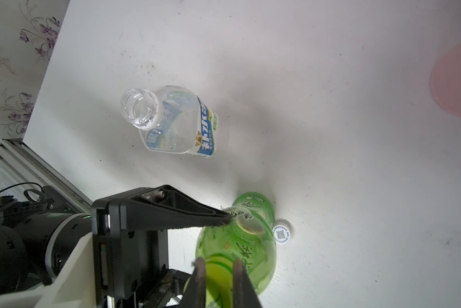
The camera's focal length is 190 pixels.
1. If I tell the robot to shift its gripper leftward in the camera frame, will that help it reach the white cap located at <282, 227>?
No.
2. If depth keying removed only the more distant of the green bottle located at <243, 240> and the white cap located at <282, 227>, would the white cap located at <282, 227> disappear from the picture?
Yes.
